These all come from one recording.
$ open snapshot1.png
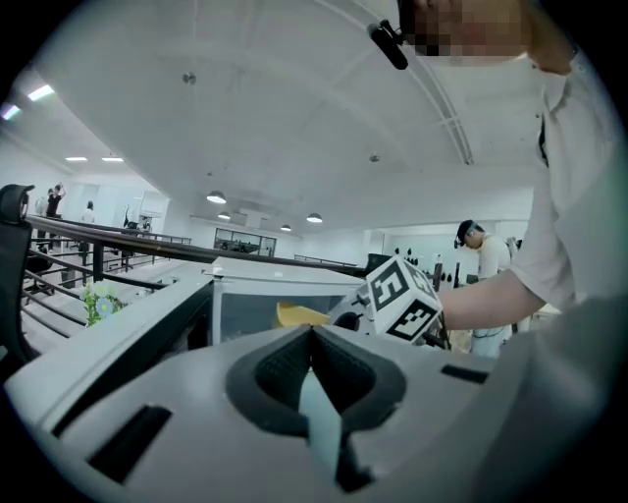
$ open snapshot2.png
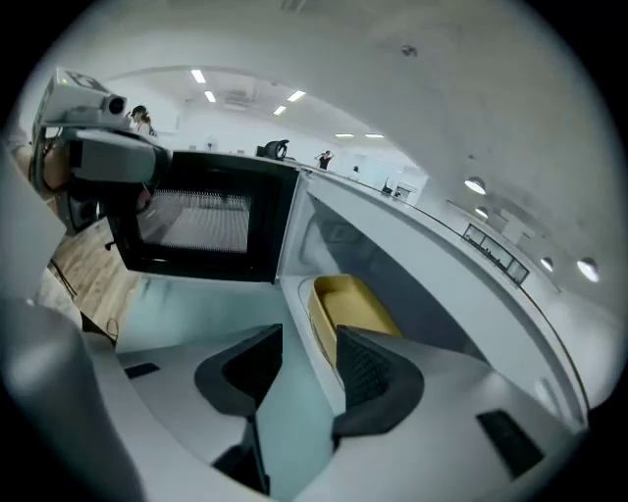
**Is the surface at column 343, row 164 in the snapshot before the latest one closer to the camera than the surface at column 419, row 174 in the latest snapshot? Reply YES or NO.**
YES

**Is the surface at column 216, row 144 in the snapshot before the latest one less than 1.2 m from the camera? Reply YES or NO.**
NO

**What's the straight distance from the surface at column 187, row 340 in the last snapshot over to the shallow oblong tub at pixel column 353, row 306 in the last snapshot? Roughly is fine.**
0.3 m

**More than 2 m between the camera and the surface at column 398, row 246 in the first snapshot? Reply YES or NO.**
YES

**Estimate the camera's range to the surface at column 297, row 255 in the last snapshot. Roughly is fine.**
0.3 m

